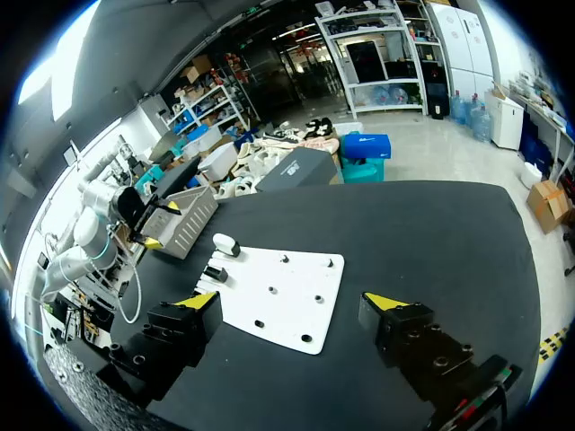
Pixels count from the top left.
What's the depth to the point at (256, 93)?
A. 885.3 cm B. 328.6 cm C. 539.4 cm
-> B
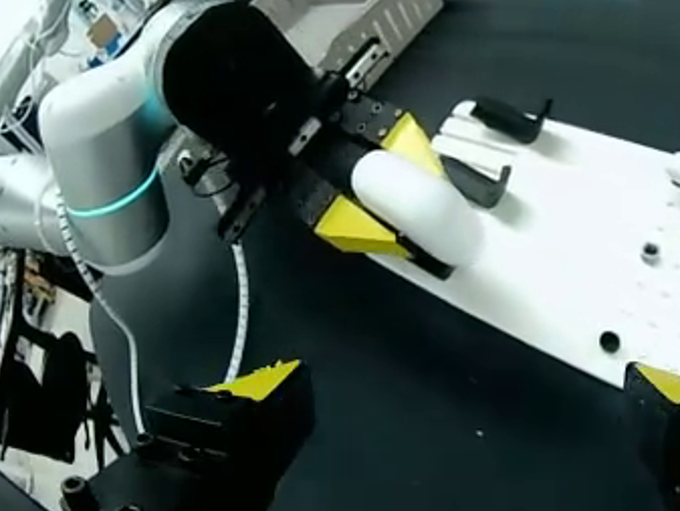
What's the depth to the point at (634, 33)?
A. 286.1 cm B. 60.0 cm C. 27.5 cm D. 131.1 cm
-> C
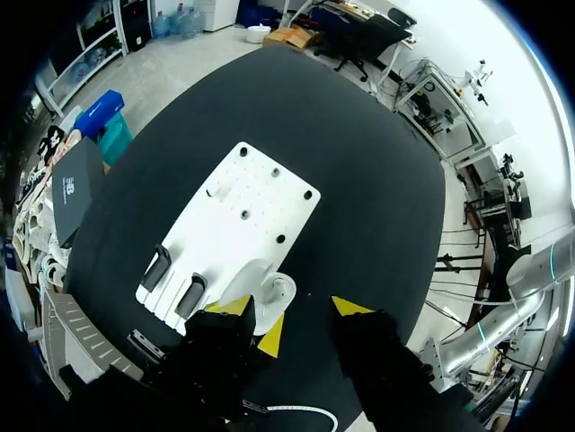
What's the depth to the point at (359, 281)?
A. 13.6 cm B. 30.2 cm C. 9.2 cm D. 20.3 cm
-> B
